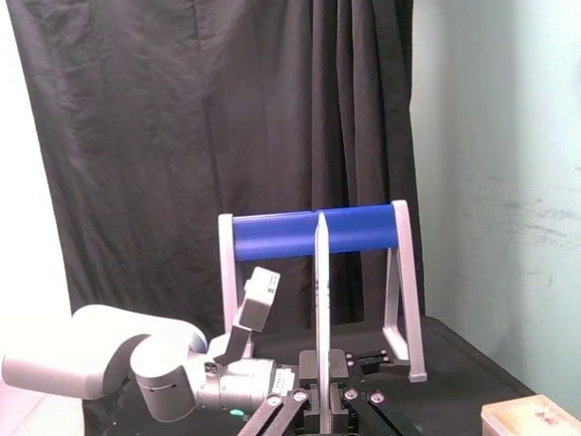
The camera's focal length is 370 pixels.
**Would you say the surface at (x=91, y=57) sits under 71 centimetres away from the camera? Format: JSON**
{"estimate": false}

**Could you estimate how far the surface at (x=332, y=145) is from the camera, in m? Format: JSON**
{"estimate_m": 1.089}

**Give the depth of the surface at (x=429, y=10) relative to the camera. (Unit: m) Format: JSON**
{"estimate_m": 1.168}

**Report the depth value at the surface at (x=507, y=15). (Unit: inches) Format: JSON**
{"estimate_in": 33.5}

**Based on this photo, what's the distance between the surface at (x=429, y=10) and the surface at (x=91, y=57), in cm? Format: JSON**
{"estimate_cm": 115.3}

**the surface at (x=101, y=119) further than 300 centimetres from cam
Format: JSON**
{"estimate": false}

